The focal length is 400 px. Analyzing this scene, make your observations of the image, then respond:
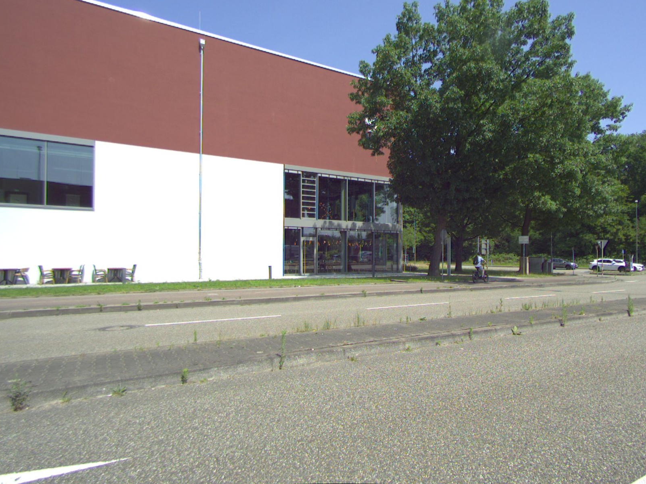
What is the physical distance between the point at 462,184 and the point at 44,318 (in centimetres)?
1958

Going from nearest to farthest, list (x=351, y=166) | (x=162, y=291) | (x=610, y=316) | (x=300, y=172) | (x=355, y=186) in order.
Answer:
(x=610, y=316) < (x=162, y=291) < (x=300, y=172) < (x=351, y=166) < (x=355, y=186)

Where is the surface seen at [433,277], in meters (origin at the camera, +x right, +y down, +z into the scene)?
(6.20, 1.90, 21.94)

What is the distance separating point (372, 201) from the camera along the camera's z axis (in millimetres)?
30147

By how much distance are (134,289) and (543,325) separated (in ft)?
43.6

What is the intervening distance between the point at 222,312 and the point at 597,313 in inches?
343

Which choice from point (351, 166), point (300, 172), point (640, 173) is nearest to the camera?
point (300, 172)

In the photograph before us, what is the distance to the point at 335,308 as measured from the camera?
1069 cm

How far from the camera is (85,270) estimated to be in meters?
21.4

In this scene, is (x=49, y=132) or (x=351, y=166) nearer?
(x=49, y=132)

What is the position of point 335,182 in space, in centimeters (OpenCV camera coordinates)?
(107, -479, 3345)

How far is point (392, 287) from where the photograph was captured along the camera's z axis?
16598 mm

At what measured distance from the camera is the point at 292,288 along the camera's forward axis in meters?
15.6

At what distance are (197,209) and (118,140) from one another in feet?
17.3

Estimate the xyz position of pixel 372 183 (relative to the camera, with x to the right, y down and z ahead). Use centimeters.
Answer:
(379, -427, 3016)

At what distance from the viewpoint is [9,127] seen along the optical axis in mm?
19940

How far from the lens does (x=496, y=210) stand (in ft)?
142

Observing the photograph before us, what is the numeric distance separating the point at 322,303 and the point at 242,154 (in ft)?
52.4

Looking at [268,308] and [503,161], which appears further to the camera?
[503,161]

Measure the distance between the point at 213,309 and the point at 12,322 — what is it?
4249 millimetres

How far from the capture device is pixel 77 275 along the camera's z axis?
2117 centimetres

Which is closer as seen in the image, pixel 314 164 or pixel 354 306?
pixel 354 306

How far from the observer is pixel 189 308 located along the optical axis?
11.6 m
